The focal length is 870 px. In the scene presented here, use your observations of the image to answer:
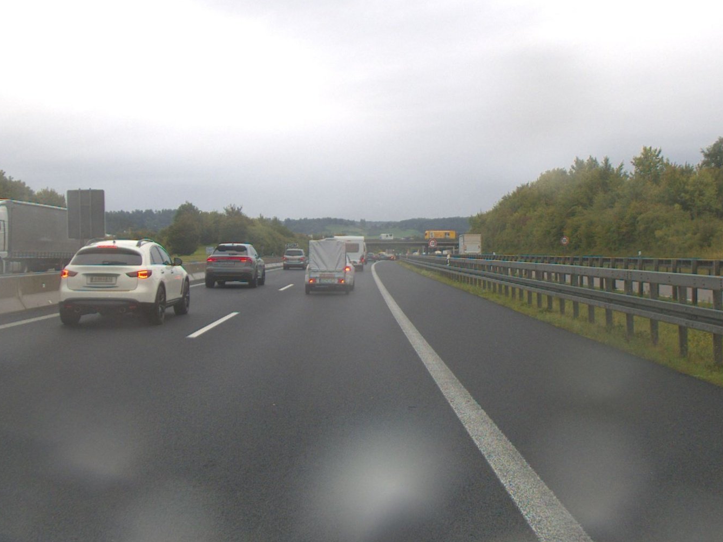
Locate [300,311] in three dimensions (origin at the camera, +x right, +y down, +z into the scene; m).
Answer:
(-1.49, 0.95, 21.37)

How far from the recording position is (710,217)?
6535 centimetres

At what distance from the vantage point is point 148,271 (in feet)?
54.7

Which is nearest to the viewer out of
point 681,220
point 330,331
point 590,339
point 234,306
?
point 590,339

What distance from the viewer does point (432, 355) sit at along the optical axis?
12.9 metres

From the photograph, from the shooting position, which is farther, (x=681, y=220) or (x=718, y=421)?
(x=681, y=220)

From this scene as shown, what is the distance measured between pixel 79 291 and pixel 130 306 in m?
0.96

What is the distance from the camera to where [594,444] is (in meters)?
6.84

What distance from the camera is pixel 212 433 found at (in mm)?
7320

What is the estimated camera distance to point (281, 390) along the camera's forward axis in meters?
9.61

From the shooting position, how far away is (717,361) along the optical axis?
1226 cm

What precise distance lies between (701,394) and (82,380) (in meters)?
6.98

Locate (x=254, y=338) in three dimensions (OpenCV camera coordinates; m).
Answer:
(-1.82, 1.09, 14.93)

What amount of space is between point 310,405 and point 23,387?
3410 millimetres

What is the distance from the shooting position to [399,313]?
2132 centimetres

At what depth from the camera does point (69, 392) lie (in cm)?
930

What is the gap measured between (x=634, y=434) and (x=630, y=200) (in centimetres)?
6988

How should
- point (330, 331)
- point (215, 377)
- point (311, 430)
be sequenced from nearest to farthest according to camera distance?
point (311, 430) → point (215, 377) → point (330, 331)

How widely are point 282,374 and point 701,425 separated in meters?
5.00

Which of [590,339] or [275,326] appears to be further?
[275,326]

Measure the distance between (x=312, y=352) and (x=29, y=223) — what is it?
4244 centimetres

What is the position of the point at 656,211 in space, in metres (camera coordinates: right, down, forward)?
(22.34, -4.28, 65.68)

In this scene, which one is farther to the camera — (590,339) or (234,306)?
(234,306)
